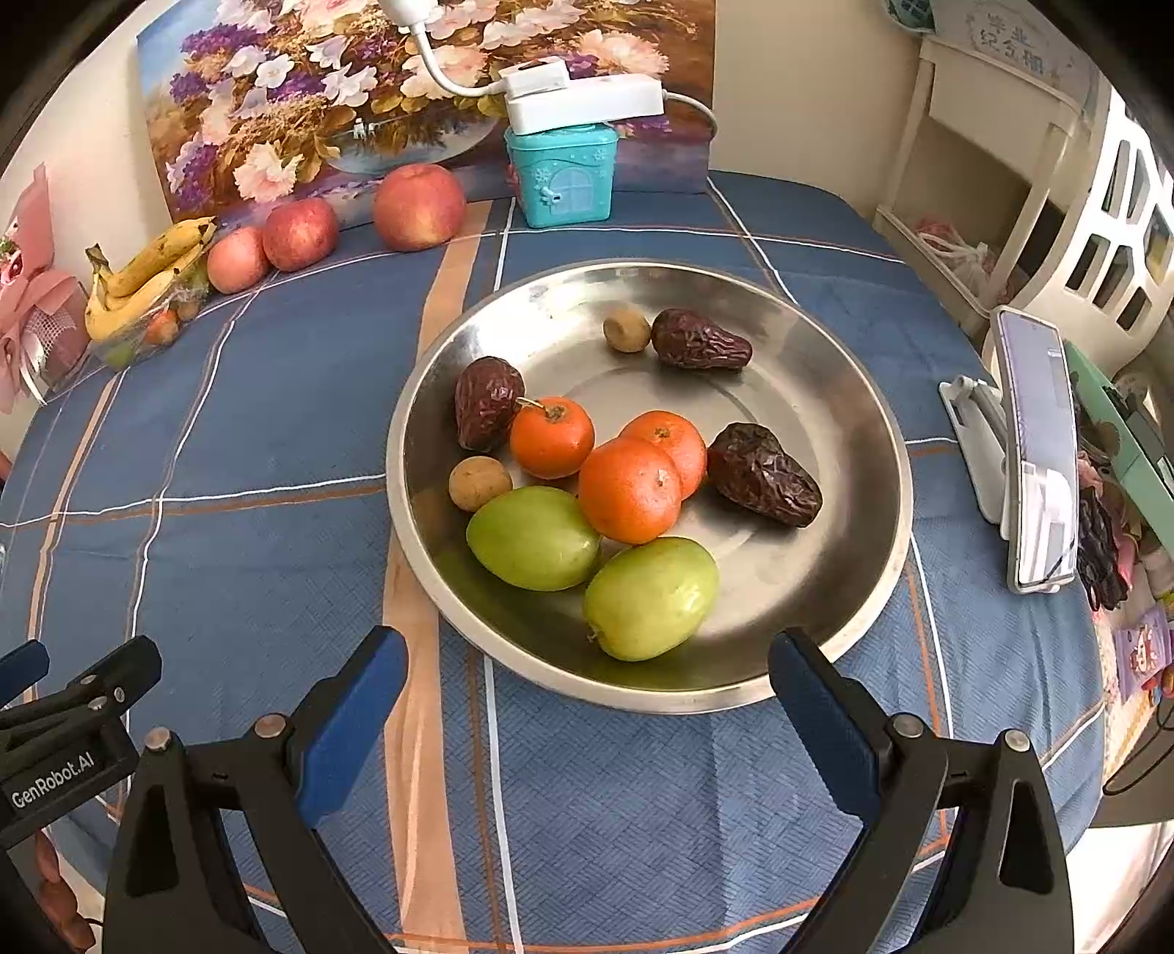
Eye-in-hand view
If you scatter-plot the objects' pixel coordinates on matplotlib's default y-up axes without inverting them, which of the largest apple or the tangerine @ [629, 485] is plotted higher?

The tangerine

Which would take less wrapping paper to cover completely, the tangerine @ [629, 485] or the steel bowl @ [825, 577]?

The tangerine

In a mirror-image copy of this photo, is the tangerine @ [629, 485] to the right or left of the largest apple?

Left

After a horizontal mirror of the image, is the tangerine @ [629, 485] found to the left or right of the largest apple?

Left

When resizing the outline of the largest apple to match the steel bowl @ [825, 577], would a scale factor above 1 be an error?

No

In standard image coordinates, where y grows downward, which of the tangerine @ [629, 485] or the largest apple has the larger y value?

The tangerine

